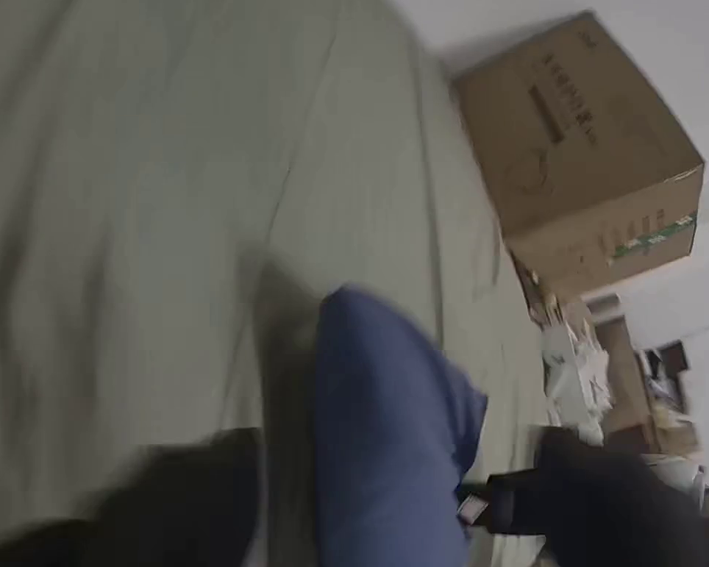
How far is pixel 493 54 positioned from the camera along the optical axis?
106.6cm

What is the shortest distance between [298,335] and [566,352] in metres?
0.81

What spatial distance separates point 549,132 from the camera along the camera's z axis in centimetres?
88.3

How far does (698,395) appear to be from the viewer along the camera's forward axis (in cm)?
237.4

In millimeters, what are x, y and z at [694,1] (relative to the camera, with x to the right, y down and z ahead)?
(993, -838, 760)

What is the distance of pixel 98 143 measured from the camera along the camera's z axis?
0.16 meters

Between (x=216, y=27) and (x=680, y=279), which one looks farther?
(x=680, y=279)

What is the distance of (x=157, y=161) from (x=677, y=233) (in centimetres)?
116.8

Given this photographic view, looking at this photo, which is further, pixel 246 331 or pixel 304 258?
pixel 304 258

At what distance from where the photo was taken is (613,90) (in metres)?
0.81

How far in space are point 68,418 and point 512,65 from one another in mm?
1224

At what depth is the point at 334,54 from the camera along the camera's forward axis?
40.2cm

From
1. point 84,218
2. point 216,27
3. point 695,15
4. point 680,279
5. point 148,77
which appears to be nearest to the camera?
point 84,218

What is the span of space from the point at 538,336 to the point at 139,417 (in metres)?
0.90

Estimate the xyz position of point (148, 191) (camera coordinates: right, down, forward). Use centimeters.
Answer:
(-9.8, -4.2, 18.1)

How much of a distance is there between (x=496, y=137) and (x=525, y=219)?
0.822 feet

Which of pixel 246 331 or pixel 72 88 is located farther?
pixel 246 331

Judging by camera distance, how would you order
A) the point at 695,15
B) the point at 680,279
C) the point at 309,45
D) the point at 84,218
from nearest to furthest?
the point at 84,218, the point at 309,45, the point at 695,15, the point at 680,279

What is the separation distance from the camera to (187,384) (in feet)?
0.57

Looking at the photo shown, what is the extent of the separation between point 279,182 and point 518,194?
75.5cm

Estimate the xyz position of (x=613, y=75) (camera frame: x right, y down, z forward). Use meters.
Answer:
(0.637, -0.518, 0.821)

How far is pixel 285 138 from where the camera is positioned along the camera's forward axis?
28.9 cm

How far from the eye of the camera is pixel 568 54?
0.91m
